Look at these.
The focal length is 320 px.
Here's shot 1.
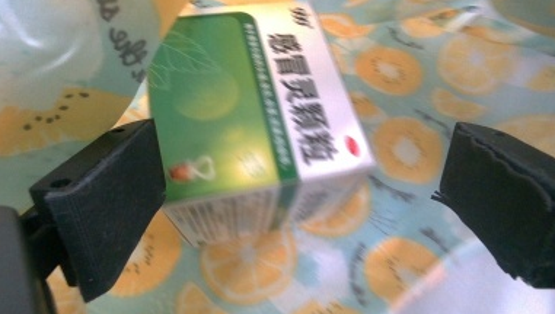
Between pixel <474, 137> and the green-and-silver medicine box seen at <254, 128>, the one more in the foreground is pixel <474, 137>.
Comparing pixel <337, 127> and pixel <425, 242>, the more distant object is pixel <425, 242>.
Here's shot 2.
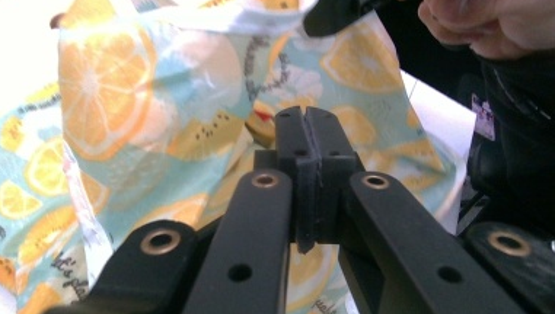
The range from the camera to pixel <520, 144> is 11.2in.
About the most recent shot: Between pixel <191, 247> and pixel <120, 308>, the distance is 0.7in.
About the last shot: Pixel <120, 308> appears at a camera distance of 1.9in.
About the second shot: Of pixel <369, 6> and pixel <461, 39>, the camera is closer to pixel <369, 6>.
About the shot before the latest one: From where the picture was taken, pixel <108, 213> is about 2.6in away.
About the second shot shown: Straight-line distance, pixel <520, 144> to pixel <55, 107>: 16.9in.
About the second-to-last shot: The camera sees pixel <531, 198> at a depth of 2.5in.
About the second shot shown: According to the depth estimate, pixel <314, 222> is 3.6in from the camera.
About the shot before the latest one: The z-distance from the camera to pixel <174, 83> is 4.8in.
